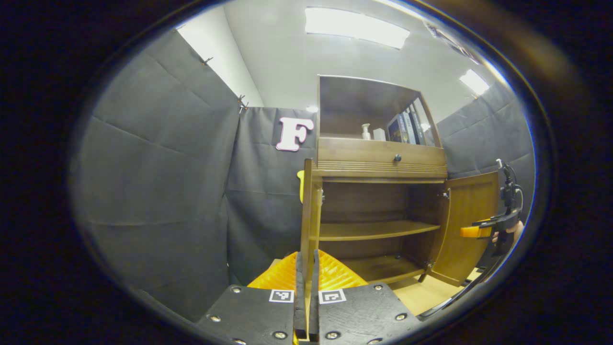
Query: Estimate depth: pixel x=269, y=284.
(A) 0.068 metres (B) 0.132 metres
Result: (A)
